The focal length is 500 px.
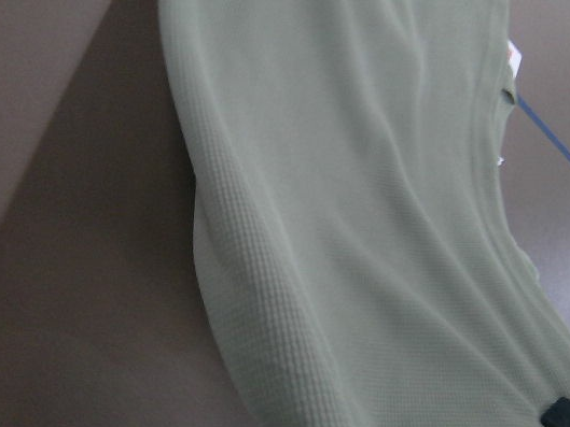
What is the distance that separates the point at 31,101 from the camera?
23.4 centimetres

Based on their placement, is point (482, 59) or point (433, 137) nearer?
point (433, 137)

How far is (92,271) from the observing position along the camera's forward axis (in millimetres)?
243

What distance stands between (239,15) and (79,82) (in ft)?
0.38

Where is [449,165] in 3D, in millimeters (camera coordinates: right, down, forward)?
(141, -42, 427)

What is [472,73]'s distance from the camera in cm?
46.1

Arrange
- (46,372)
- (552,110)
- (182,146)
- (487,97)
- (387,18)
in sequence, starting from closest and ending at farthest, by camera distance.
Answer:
1. (46,372)
2. (182,146)
3. (387,18)
4. (487,97)
5. (552,110)

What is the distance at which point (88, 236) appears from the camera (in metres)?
0.24

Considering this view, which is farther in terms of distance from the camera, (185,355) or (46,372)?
(185,355)

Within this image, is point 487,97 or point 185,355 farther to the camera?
point 487,97

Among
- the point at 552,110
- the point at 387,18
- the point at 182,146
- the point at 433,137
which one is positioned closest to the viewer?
the point at 182,146

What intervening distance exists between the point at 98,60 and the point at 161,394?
172 mm

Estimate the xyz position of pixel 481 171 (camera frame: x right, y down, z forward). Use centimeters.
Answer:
(17.9, -3.8, 45.5)

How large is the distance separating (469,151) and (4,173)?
36.6 cm

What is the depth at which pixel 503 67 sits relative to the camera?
0.50m

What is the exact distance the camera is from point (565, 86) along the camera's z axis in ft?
1.96

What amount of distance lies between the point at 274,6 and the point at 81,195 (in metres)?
0.18

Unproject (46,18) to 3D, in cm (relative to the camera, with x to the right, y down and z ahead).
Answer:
(-11.2, -9.2, 24.1)

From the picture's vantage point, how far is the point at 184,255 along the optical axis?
27.2 cm

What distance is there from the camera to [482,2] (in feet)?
1.59

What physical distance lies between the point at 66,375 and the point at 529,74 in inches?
20.81

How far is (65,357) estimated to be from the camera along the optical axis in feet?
0.77

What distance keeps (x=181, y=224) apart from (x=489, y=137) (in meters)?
0.32
